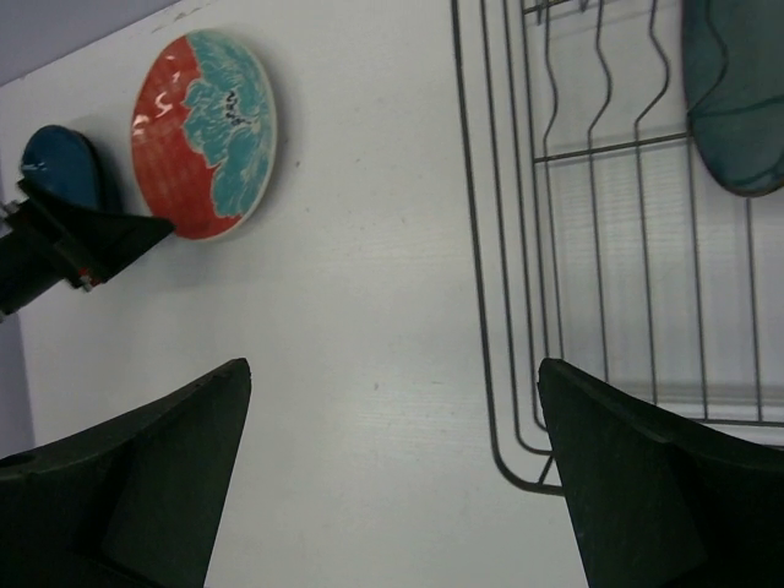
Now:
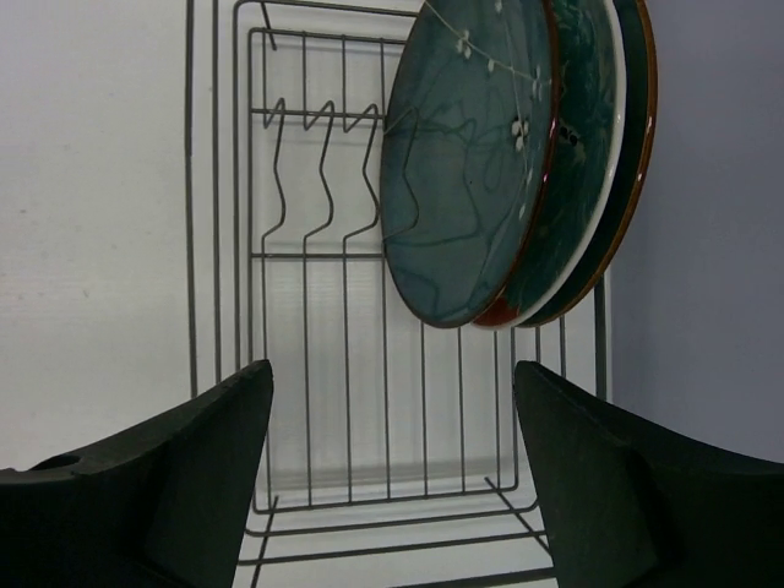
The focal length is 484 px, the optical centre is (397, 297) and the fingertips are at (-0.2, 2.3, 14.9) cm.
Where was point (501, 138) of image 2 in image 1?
out of view
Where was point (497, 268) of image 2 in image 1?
out of view
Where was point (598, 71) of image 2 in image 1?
out of view
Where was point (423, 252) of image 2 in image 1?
[742, 119]
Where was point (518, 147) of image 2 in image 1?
out of view
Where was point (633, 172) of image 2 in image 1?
out of view
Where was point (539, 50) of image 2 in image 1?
out of view
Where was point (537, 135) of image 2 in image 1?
out of view
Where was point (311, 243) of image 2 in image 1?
[600, 137]
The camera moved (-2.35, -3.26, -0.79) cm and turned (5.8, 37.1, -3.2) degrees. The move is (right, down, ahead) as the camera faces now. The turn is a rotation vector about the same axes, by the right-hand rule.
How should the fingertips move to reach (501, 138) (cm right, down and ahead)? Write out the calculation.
Match in image 1: out of view, so can't triangulate
Depth by eye ≈ 24.7 cm
Right of the camera = (x - centre x) × depth / focal length = (501 - 397) × 24.7 / 484 = 5.3 cm
Down from the camera = (y - centre y) × depth / focal length = (138 - 297) × 24.7 / 484 = -8.1 cm
Offset = (right, down, depth) - fingertips = (5.3, -8.1, 24.7) - (-0.2, 2.3, 14.9) = (5.5, -10.4, 9.8) cm
Would the fingertips close on that exact spot? no
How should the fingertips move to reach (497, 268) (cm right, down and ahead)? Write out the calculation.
Match in image 1: out of view, so can't triangulate
Depth by eye ≈ 23.8 cm
Right of the camera = (x - centre x) × depth / focal length = (497 - 397) × 23.8 / 484 = 4.9 cm
Down from the camera = (y - centre y) × depth / focal length = (268 - 297) × 23.8 / 484 = -1.4 cm
Offset = (right, down, depth) - fingertips = (4.9, -1.4, 23.8) - (-0.2, 2.3, 14.9) = (5.1, -3.7, 8.9) cm
Would the fingertips close on that exact spot? no
